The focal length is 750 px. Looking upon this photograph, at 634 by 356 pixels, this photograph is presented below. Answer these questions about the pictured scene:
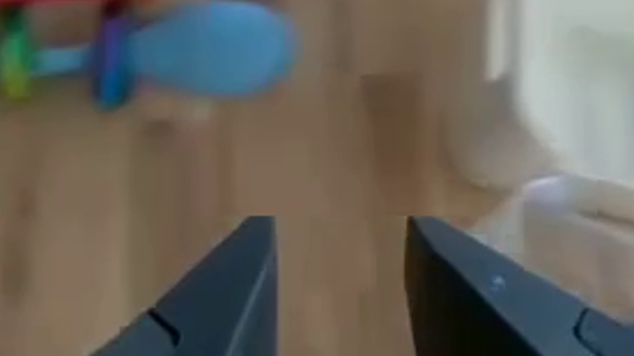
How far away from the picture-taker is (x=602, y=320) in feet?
0.246

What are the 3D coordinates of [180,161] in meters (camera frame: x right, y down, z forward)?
(-0.070, -0.009, 0.374)

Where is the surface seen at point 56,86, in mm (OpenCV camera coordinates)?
(-130, -46, 362)

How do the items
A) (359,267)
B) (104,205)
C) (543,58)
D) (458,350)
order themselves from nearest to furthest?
(458,350), (104,205), (359,267), (543,58)

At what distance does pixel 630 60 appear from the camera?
49.3 cm

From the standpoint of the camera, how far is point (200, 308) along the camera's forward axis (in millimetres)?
75

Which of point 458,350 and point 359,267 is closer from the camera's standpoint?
point 458,350

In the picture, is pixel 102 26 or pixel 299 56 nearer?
pixel 102 26

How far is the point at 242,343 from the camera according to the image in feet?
0.225

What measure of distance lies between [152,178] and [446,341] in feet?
0.968

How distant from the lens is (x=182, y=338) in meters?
0.068

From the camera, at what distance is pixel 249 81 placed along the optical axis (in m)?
0.395

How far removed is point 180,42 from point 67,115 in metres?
0.070

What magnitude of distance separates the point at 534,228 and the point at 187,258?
7.81 inches

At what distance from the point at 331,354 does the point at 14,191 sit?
0.172m

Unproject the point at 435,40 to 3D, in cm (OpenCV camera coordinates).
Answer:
(7.1, -8.4, 45.0)

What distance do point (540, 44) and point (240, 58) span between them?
7.81 inches

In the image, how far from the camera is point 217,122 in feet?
1.269

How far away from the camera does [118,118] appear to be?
1.211ft

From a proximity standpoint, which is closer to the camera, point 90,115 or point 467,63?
point 90,115

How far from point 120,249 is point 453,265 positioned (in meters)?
0.288

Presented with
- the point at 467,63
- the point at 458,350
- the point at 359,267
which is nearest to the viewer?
the point at 458,350

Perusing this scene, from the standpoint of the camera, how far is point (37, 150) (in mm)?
351
